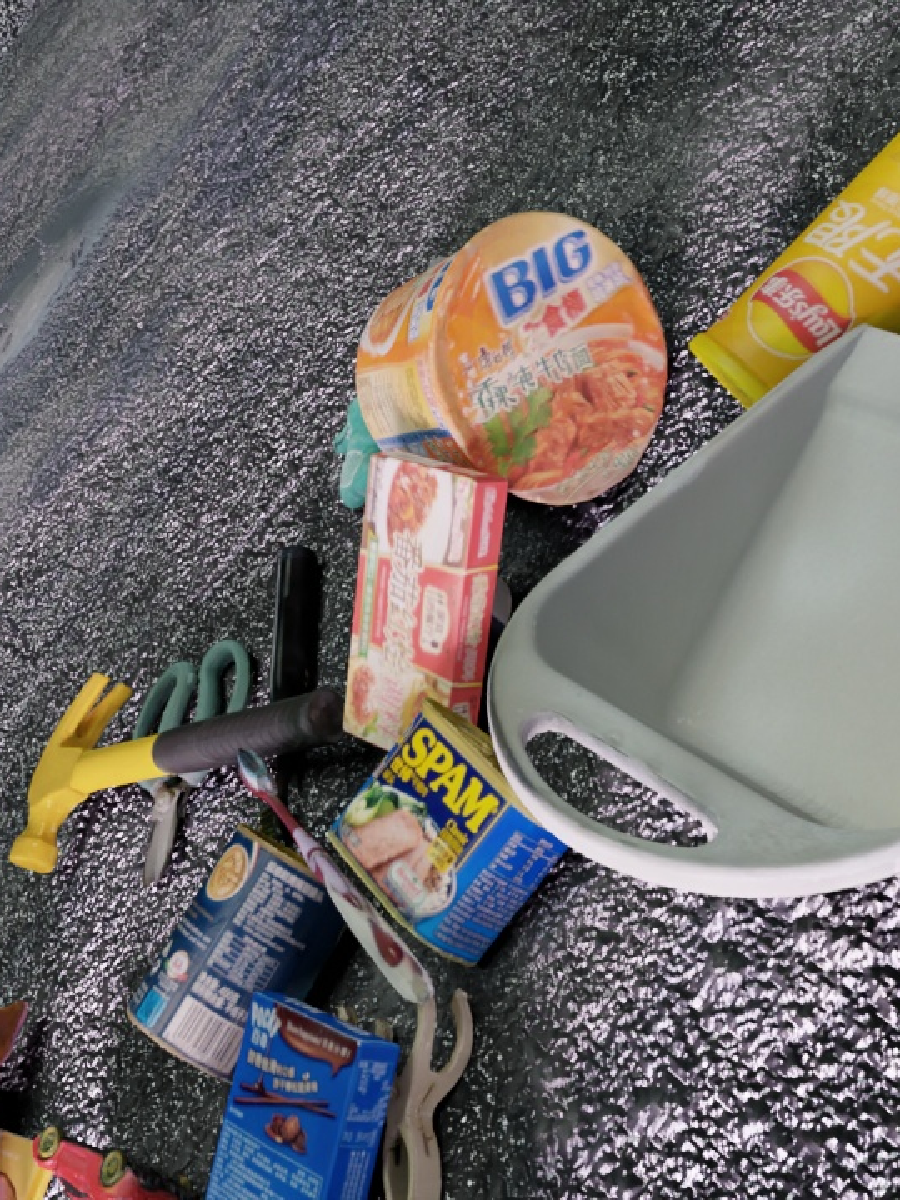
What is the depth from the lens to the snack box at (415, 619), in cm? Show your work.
Opposite edges: (419, 457), (390, 747)
True size across the line of sight ≈ 15.0 cm
Size in pixels = √((419 − 390)² + (747 − 457)²) = 291 px
Focal length ≈ 1530 px
Depth = focal length × true size / size in pixels = 1530 × 15.0 / 291 = 78.9 cm
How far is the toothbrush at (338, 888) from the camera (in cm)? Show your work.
Opposite edges: (239, 752), (434, 1012)
True size across the line of sight ≈ 15.4 cm
Size in pixels = √((434 − 239)² + (1012 − 752)²) = 325 px
Depth = focal length × true size / size in pixels = 1530 × 15.4 / 325 = 72.5 cm
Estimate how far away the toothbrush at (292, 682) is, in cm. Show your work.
Opposite edges: (299, 544), (284, 802)
True size across the line of sight ≈ 15.5 cm
Size in pixels = √((299 − 284)² + (802 − 544)²) = 258 px
Depth = focal length × true size / size in pixels = 1530 × 15.5 / 258 = 91.9 cm
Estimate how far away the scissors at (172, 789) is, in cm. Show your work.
Opposite edges: (251, 658), (142, 880)
True size across the line of sight ≈ 15.4 cm
Size in pixels = √((251 − 142)² + (880 − 658)²) = 247 px
Depth = focal length × true size / size in pixels = 1530 × 15.4 / 247 = 95.4 cm
